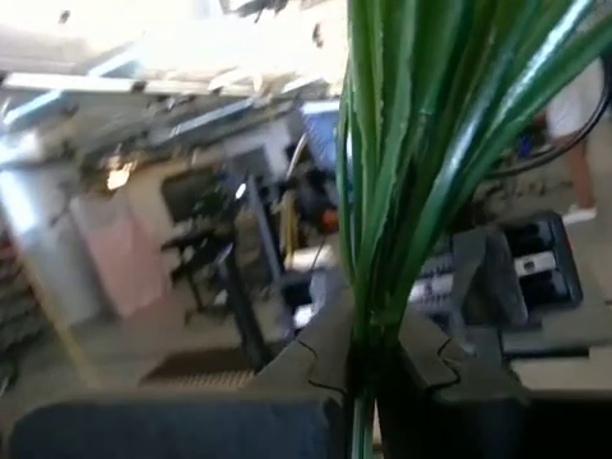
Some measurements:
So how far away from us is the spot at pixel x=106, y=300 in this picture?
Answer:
roughly 4.79 metres
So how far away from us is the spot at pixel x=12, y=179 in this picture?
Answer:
roughly 4.32 metres
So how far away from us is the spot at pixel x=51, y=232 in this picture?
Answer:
roughly 4.51 metres
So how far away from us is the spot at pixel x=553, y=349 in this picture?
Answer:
roughly 0.79 metres
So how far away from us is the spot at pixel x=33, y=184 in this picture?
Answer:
roughly 4.38 metres
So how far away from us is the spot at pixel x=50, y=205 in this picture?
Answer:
roughly 4.45 metres
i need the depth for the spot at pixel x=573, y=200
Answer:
roughly 3.92 metres
